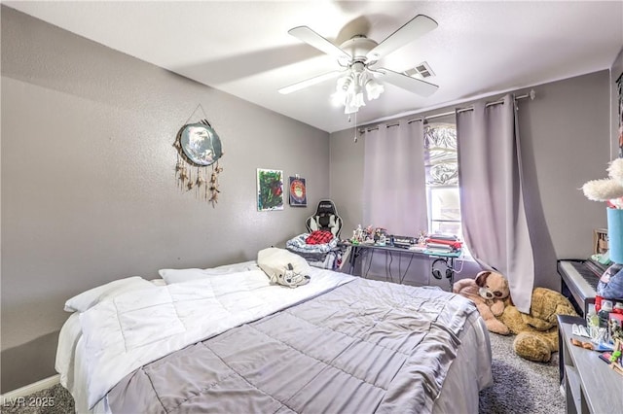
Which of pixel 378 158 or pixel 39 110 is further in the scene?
pixel 378 158

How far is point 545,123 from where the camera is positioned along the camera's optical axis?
2.51 m

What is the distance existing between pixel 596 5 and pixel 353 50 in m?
1.47

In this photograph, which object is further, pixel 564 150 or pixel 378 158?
pixel 378 158

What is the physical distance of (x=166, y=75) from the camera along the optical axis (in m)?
2.25

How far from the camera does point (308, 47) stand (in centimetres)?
191

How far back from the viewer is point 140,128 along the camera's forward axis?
209 centimetres

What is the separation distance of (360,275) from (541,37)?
10.4ft

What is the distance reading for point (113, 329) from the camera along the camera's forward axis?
1.24m

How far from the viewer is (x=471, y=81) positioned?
246 cm

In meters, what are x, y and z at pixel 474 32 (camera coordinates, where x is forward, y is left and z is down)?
(1.75, -1.16, -1.25)

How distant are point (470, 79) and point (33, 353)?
4.18m

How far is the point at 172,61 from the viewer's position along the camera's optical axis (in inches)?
83.4

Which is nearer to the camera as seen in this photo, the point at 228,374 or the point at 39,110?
the point at 228,374

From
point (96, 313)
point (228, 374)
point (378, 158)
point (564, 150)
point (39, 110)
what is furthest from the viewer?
point (378, 158)

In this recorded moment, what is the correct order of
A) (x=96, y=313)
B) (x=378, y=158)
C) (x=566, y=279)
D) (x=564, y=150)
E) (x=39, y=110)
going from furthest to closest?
(x=378, y=158) → (x=564, y=150) → (x=566, y=279) → (x=39, y=110) → (x=96, y=313)

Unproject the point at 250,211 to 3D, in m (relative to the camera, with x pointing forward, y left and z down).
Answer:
(2.95, 0.73, 0.05)

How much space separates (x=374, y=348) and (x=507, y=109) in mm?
2839

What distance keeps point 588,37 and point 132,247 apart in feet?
12.7

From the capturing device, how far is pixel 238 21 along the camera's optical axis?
166cm

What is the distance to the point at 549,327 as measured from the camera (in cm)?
222

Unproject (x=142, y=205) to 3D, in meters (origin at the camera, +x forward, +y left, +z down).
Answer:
(2.11, 1.45, -0.01)

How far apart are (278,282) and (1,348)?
5.79 ft
